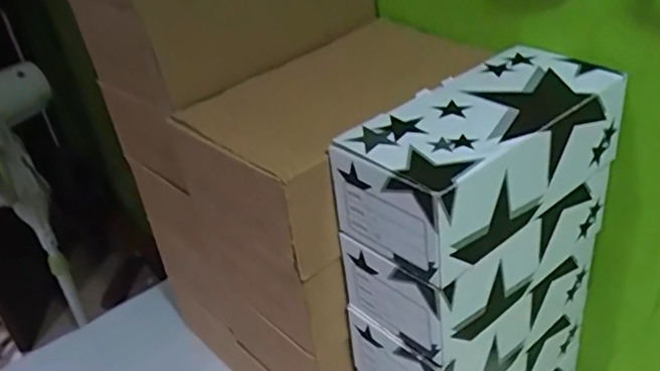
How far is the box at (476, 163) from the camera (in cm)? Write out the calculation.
Edge pixels: (328, 157), (615, 157)
Real size ≈ 26.3 cm
Apparent size = 615 − 328 = 287 px
Focal length ≈ 600 px
Distance from the camera = focal length × real size / apparent size = 600 × 26.3 / 287 = 55.0 cm
